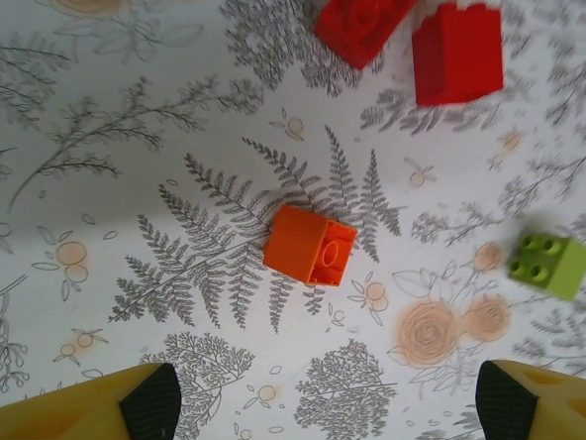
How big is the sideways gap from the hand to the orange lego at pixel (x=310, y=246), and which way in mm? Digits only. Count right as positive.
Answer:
-7
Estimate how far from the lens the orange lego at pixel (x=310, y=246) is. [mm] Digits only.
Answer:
177
